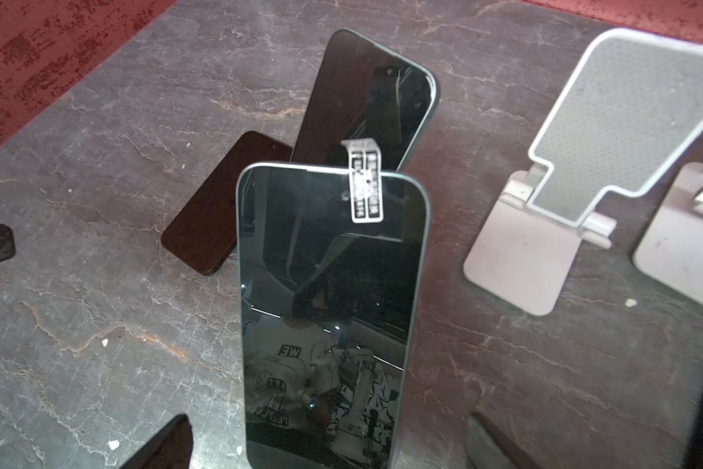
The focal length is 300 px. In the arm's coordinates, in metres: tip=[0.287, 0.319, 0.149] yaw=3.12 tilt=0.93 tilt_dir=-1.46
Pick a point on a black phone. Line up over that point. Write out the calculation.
Black phone: at (330, 273)
Where the gripper would land: (336, 428)
Offset right in the image ≈ 0.005 m
Offset up in the image ≈ 0.049 m
Image right, in the arm's axes = (cos(yaw), sin(yaw)) = (cos(3.12), sin(3.12)) = (-1.000, 0.022)
Image up, in the arm's axes = (-sin(yaw), cos(yaw)) = (-0.022, -1.000)
Move = offset right * image right + offset up * image up = 0.005 * (-1.000, 0.022) + 0.049 * (-0.022, -1.000) = (-0.006, -0.049) m
Goal = tip + move = (0.287, 0.319) + (-0.006, -0.049) = (0.281, 0.270) m
Distance to move = sqrt((-0.006)^2 + (-0.049)^2) = 0.049 m
Already lined up (within 0.02 m)? 0.049 >= 0.02, so no
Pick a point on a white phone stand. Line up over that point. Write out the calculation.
White phone stand: at (649, 86)
Where the gripper would land: (336, 428)
Offset right in the image ≈ 0.172 m
Offset up in the image ≈ 0.148 m
Image right, in the arm's axes = (cos(yaw), sin(yaw)) = (cos(3.12), sin(3.12)) = (-1.000, 0.022)
Image up, in the arm's axes = (-sin(yaw), cos(yaw)) = (-0.022, -1.000)
Move = offset right * image right + offset up * image up = 0.172 * (-1.000, 0.022) + 0.148 * (-0.022, -1.000) = (-0.175, -0.144) m
Goal = tip + move = (0.287, 0.319) + (-0.175, -0.144) = (0.112, 0.175) m
Distance to move = sqrt((-0.175)^2 + (-0.144)^2) = 0.227 m
Already lined up (within 0.02 m)? 0.227 >= 0.02, so no
